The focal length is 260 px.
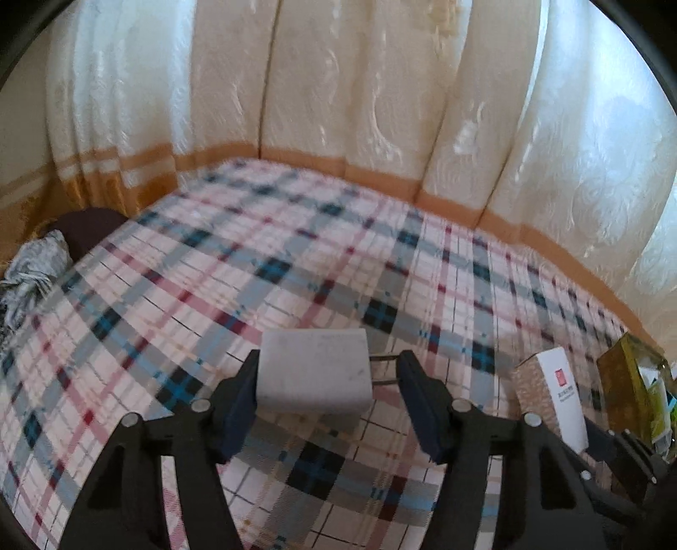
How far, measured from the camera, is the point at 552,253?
0.871 feet

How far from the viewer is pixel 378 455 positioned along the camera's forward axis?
110 mm

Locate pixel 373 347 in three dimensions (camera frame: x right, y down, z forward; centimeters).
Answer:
(2.6, 3.6, 15.5)

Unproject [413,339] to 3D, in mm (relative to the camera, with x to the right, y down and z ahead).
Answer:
(54, 33, 164)

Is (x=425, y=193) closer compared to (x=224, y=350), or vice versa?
(x=224, y=350)

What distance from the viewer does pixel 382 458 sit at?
109 millimetres

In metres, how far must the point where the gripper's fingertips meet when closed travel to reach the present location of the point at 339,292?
0.062

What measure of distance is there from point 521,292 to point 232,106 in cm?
42.7

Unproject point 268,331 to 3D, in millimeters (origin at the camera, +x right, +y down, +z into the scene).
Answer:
(-28, 19, 114)

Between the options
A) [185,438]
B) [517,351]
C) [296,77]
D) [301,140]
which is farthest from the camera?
[301,140]

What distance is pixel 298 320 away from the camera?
0.162 metres

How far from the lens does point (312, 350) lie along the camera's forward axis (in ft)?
0.354

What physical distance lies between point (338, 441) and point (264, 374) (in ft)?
0.173

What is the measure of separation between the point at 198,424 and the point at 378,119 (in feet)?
1.031

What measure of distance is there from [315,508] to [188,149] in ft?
1.475

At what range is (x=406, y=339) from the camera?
16.3cm

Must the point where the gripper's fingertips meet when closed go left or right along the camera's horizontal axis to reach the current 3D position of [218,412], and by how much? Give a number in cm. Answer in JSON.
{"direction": "left", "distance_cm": 3.7}

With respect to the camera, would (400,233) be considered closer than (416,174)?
Yes

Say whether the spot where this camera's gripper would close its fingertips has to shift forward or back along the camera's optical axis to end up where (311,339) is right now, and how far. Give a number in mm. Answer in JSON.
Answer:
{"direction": "back", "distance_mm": 19}

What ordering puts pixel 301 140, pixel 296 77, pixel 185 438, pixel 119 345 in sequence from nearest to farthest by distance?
pixel 185 438, pixel 119 345, pixel 296 77, pixel 301 140

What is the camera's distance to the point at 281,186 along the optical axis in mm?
286

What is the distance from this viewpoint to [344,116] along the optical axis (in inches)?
10.19

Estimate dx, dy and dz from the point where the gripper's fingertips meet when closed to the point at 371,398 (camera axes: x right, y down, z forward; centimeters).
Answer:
(1.7, 0.9, -3.3)

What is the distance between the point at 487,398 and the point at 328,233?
186 millimetres

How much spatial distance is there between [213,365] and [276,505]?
83 millimetres

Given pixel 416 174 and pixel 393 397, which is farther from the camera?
pixel 416 174

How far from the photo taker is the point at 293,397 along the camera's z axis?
0.095 m
